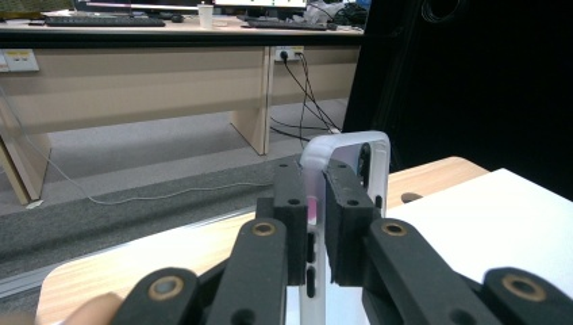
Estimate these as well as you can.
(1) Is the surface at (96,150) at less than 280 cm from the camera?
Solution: yes
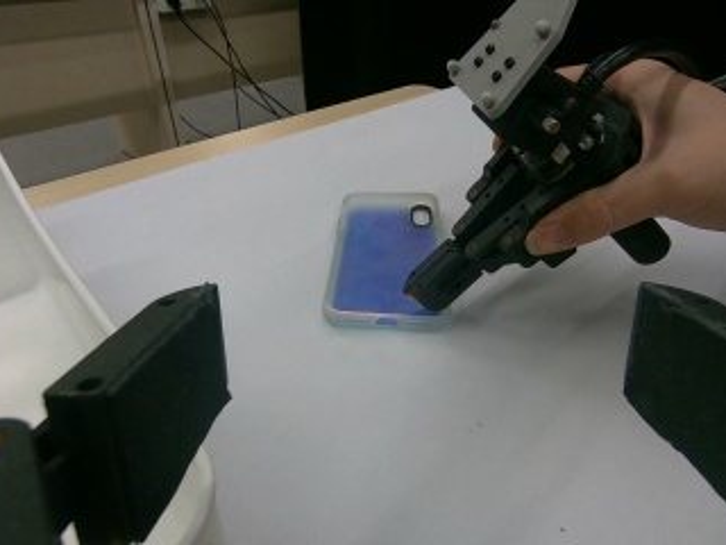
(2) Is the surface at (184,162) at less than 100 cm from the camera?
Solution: yes
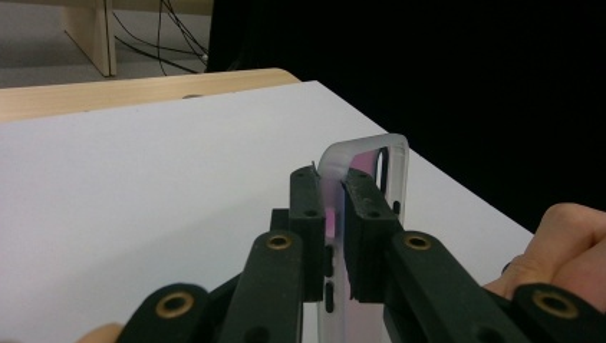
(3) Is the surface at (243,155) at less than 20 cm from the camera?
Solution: no
